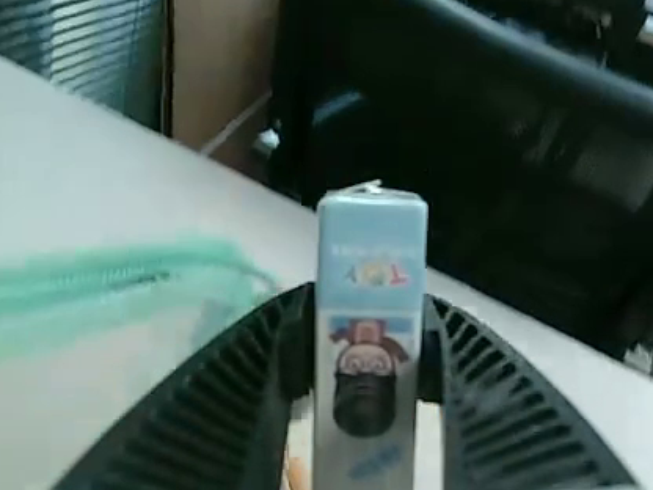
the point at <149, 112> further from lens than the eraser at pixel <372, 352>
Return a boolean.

True

